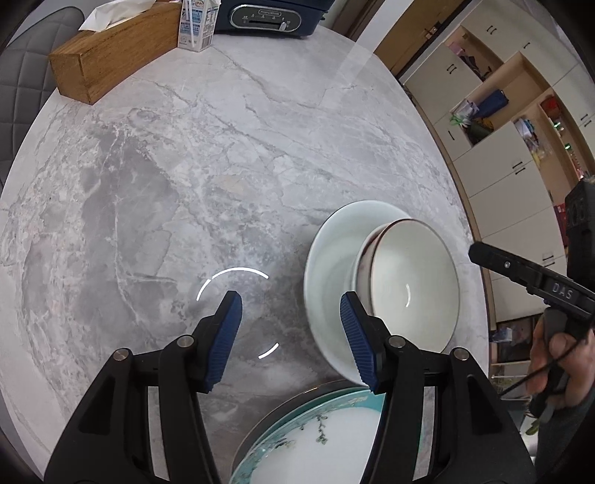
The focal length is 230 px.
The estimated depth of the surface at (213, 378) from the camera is 2.7 inches.
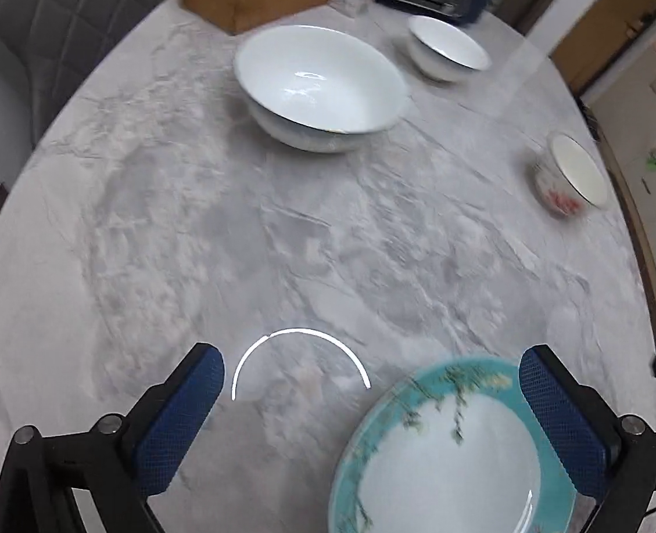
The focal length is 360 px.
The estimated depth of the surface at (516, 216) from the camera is 14.8 inches.
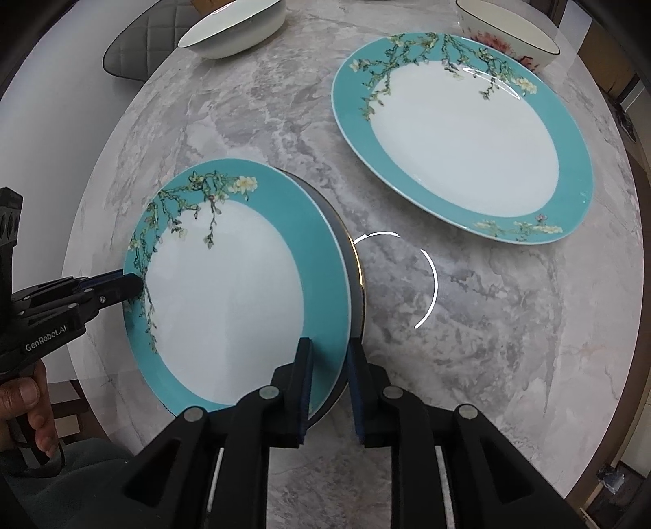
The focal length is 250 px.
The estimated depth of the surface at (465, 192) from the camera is 5.2 inches.
